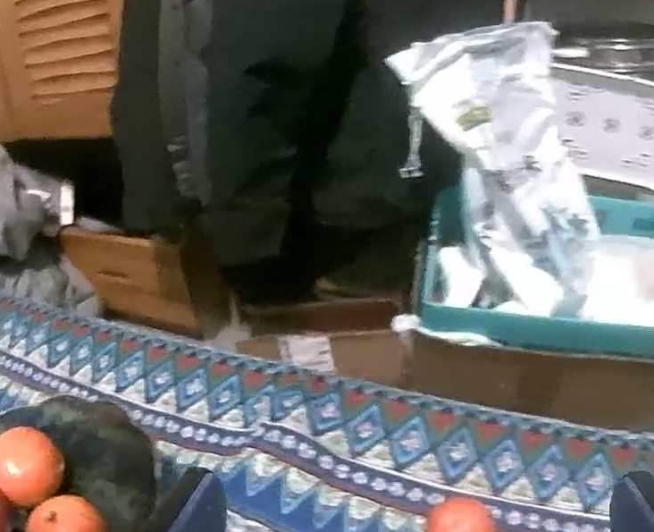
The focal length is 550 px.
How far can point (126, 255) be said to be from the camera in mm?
1023

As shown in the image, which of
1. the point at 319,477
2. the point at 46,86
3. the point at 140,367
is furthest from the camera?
the point at 46,86

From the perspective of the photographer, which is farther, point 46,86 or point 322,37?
point 46,86

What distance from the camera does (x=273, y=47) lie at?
0.594 meters

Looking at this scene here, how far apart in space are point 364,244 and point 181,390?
40.1cm

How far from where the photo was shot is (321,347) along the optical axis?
0.833m

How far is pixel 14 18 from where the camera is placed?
818mm

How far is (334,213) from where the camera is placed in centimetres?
77.2

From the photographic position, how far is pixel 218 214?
70.4 cm

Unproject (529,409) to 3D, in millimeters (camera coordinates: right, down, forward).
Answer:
(241, 170, 615)

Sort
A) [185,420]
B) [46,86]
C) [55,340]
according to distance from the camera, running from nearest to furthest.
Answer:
[185,420] → [55,340] → [46,86]

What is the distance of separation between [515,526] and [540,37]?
0.555 meters

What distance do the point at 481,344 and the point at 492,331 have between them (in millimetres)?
20

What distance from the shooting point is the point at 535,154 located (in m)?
0.660

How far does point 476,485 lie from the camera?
0.369 meters

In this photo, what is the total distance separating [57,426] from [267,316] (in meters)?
0.527

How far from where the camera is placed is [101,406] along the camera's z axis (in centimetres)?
41.5

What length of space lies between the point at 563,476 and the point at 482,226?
1.106 ft

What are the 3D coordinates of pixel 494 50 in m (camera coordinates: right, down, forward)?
(0.186, -0.257, 0.593)

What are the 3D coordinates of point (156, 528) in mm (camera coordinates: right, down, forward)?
(-32, 45, 87)

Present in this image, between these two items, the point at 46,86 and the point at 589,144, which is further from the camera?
the point at 46,86

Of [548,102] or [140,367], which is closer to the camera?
[140,367]

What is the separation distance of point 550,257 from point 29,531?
58.8cm
